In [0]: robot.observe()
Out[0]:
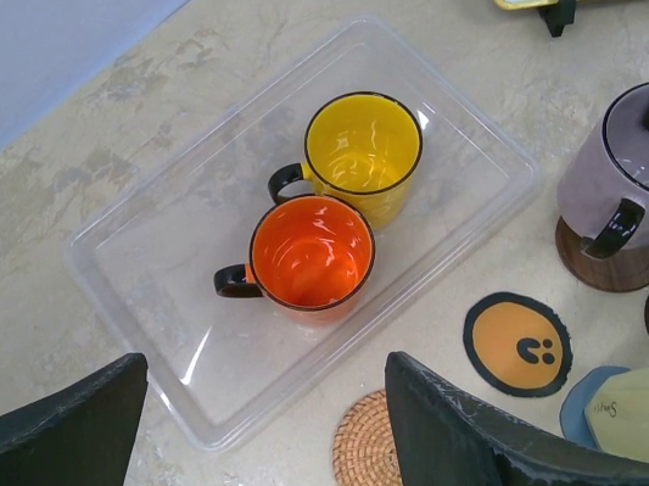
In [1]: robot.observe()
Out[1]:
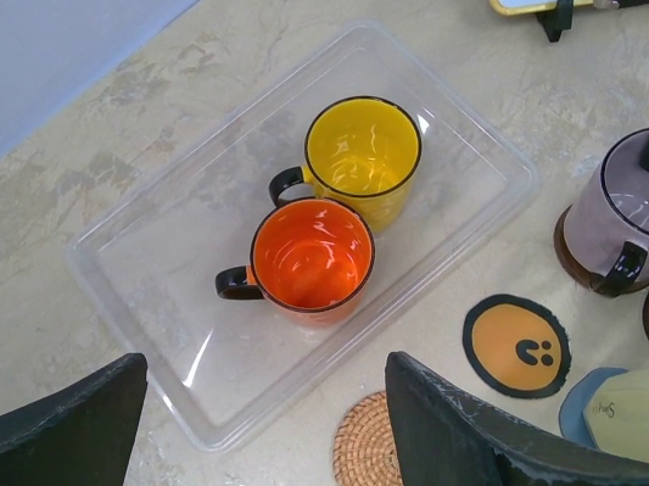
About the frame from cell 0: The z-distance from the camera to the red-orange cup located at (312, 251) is 406 millimetres.
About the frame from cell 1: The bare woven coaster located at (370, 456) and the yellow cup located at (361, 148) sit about 262 millimetres from each other.
